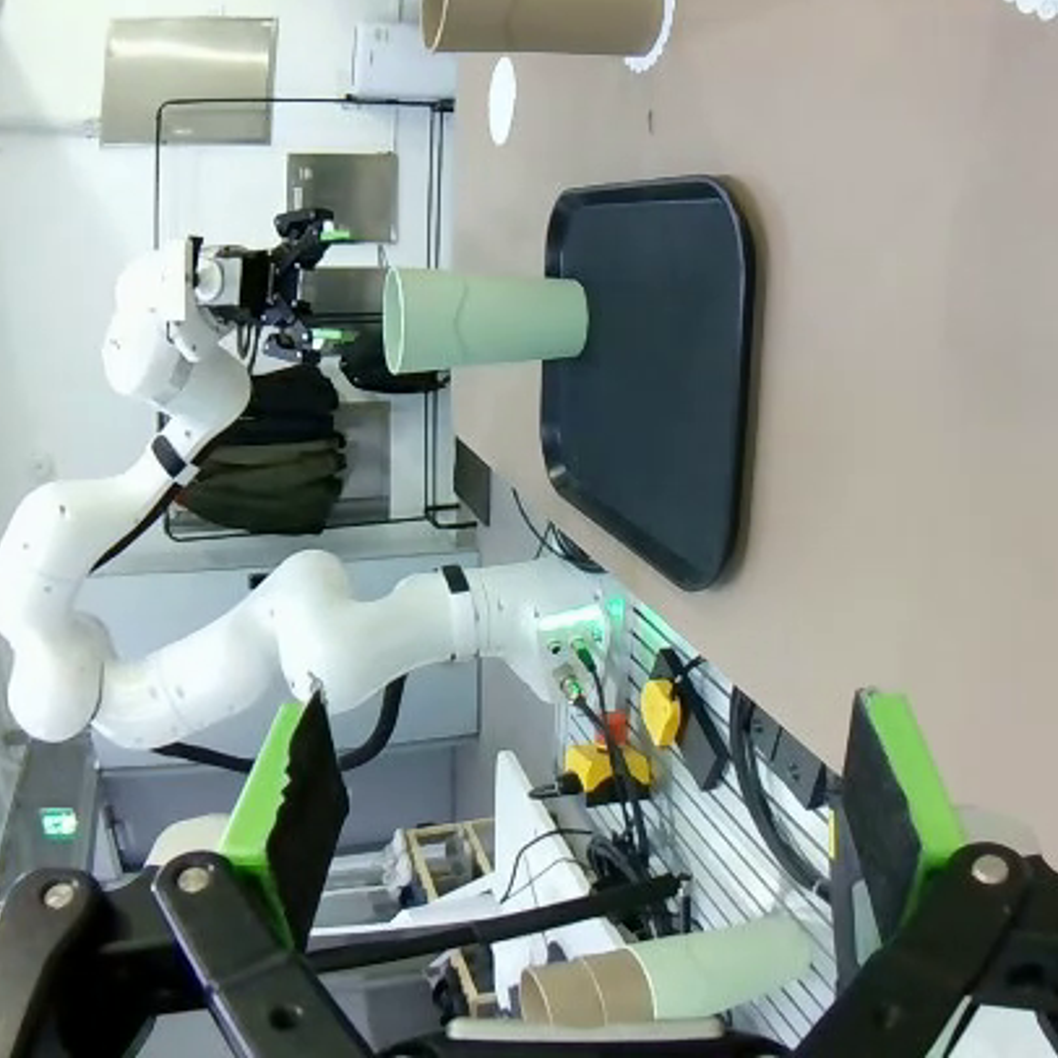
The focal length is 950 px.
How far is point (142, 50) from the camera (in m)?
3.77
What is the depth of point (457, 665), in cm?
461.8
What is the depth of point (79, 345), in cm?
398.3
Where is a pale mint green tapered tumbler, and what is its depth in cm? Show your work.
Position in the image: (444, 316)
Opposite edges: (486, 277), (486, 363)
Size in the image = 363 - 277 = 86 px
Physical size: about 6.8 cm
Distance = focal length * physical size / size in the image = 950 * 6.8 / 86 = 75.1 cm
